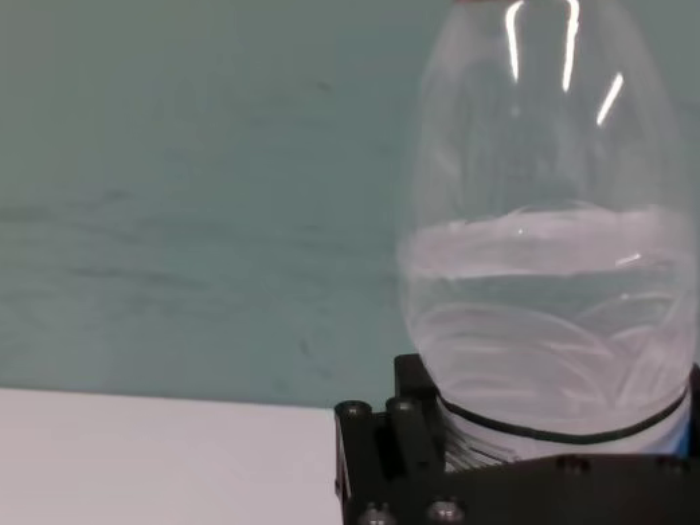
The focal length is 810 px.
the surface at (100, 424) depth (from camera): 61.4 centimetres.
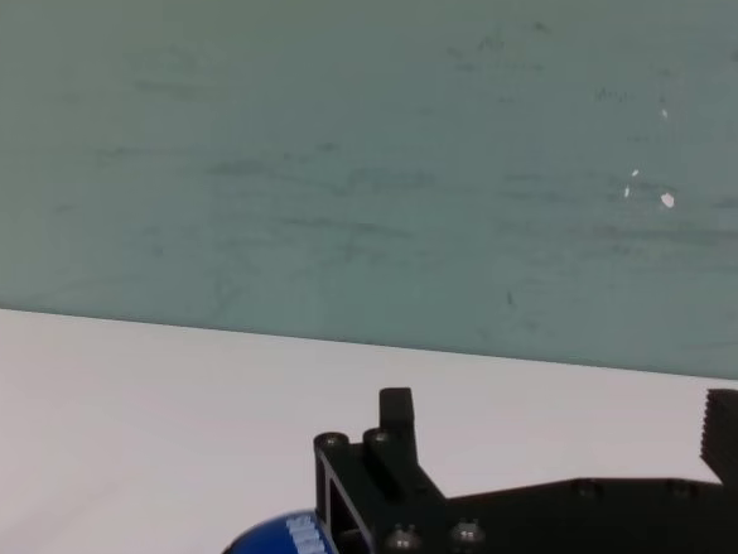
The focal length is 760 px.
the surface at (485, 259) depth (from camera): 58.4 centimetres.
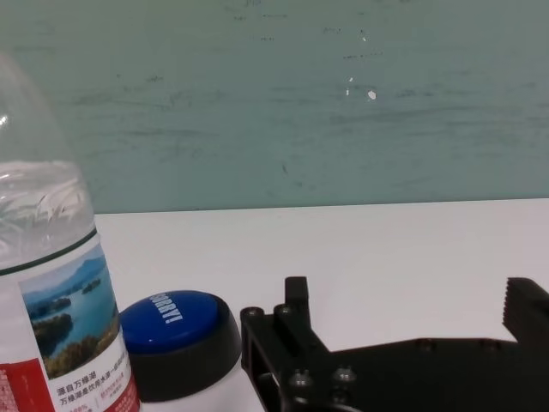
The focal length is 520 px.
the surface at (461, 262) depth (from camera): 45.2 centimetres.
